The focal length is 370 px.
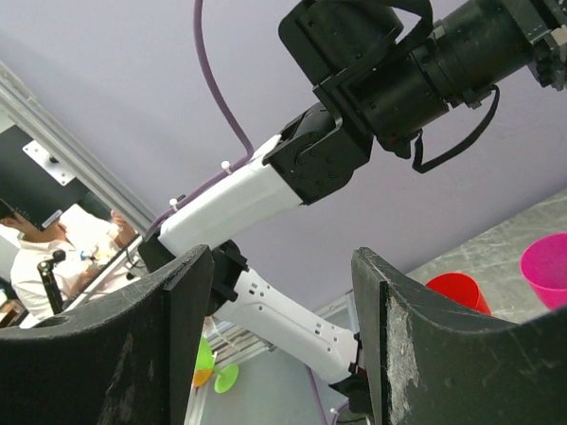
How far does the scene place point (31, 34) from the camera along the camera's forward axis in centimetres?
61.7

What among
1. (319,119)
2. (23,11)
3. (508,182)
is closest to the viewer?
(319,119)

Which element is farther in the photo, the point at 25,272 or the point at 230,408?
the point at 25,272

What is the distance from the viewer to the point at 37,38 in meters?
0.62

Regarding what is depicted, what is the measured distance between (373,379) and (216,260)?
1.169ft

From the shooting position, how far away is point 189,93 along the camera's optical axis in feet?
2.13

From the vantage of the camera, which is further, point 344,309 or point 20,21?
point 344,309

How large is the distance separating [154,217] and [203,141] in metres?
0.20

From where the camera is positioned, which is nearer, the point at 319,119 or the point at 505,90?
the point at 319,119

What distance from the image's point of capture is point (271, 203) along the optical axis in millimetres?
338

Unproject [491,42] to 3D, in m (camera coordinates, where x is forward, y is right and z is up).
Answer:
(0.218, 0.126, 0.103)

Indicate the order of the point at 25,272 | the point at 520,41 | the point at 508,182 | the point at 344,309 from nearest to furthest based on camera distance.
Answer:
the point at 520,41, the point at 508,182, the point at 344,309, the point at 25,272

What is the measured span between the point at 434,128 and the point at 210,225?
1.533 ft

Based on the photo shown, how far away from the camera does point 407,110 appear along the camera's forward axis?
256 mm

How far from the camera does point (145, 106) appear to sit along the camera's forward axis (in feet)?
2.18

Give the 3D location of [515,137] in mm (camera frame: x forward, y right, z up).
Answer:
(651, 420, 135)

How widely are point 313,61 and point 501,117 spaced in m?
0.53

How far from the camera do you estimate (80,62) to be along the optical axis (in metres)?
0.64

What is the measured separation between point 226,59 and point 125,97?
19.5cm

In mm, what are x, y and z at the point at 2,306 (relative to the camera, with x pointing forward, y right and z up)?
(2379, -1759, -586)

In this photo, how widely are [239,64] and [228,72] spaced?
0.02 metres

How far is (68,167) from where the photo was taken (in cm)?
67.7

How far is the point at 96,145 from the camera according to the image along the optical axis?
70.4cm
